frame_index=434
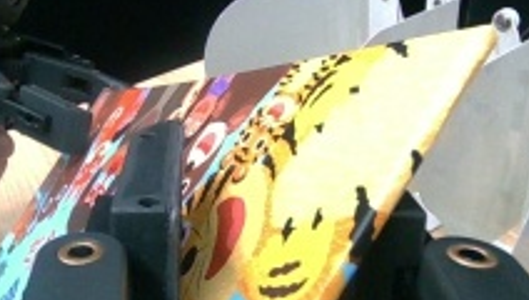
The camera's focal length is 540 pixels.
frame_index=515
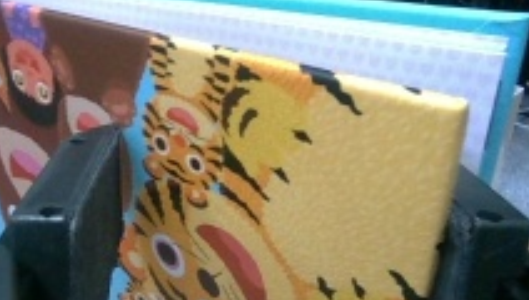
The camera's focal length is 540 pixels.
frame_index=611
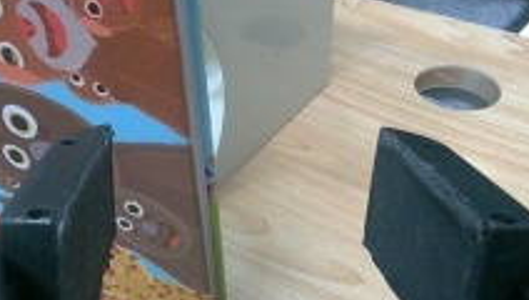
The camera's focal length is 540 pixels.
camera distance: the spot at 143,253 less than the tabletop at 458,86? yes
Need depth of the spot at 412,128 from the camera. 32.8 cm
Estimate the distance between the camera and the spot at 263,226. 27.2 cm
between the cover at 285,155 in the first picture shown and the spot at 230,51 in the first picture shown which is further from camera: the spot at 230,51 in the first picture shown
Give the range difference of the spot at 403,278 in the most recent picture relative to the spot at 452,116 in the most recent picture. -24.1 cm
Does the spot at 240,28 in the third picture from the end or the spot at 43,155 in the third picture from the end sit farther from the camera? the spot at 43,155 in the third picture from the end
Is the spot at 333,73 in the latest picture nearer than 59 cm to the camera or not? yes
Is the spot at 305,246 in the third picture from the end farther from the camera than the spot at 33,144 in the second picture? no
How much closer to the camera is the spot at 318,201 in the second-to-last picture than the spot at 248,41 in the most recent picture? 18.9 cm
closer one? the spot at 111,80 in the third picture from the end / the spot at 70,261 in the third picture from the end the spot at 70,261 in the third picture from the end
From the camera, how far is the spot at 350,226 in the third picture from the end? 7.4 cm
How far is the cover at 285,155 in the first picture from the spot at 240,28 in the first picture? 26.1 cm
